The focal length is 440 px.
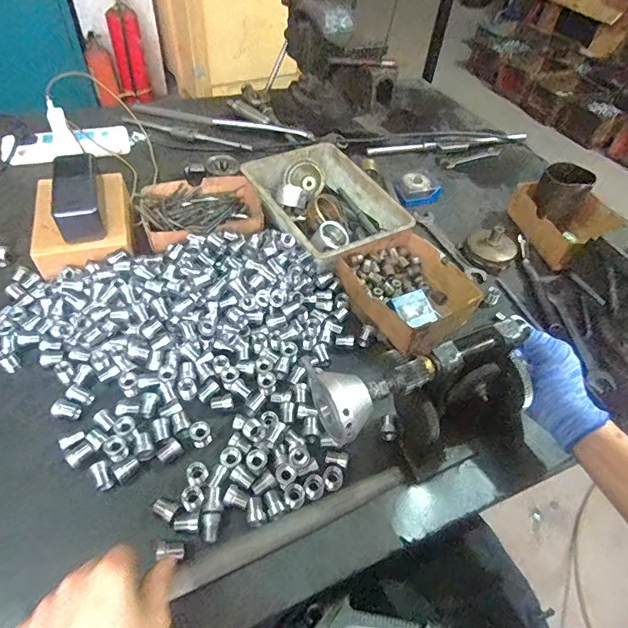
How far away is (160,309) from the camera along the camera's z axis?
0.527 m

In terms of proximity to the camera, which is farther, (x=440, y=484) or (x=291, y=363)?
(x=291, y=363)

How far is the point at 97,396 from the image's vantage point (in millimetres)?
486

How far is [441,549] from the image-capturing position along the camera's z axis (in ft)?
1.718

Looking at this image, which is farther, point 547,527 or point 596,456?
point 547,527

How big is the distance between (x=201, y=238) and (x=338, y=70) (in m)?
0.545

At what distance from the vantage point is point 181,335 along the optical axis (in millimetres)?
533

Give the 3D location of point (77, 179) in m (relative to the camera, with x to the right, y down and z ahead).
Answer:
(-0.322, -0.184, 0.598)

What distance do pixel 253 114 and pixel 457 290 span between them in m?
0.592

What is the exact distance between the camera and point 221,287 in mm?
541

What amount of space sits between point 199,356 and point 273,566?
0.240 meters

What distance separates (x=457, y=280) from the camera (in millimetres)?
607

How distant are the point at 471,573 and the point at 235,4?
2.206m

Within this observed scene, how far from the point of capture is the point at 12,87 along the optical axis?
1.854 m

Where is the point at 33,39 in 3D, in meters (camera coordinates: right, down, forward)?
(-1.150, -1.124, 1.798)

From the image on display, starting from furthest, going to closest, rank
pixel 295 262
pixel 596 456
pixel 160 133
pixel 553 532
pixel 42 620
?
pixel 553 532
pixel 160 133
pixel 295 262
pixel 596 456
pixel 42 620

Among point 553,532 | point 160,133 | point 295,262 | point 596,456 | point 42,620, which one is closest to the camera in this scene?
point 42,620

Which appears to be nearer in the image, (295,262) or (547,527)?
(295,262)

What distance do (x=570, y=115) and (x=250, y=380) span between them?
2.579 m

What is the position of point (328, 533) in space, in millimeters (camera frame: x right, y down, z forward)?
(14, 207, 413)

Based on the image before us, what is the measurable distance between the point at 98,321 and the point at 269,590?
35.2cm

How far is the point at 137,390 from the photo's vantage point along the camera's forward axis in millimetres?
491

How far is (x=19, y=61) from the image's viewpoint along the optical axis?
1819mm
